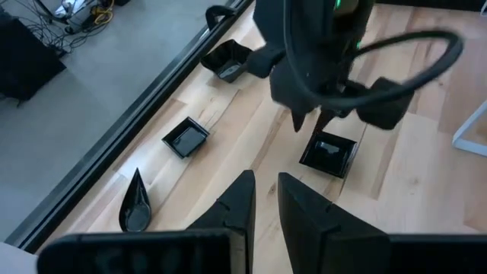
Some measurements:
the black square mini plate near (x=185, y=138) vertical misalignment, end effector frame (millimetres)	89 down
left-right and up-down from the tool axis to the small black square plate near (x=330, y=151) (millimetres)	110 right and 80 down
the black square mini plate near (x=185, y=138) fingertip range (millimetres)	338
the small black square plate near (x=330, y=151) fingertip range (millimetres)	266
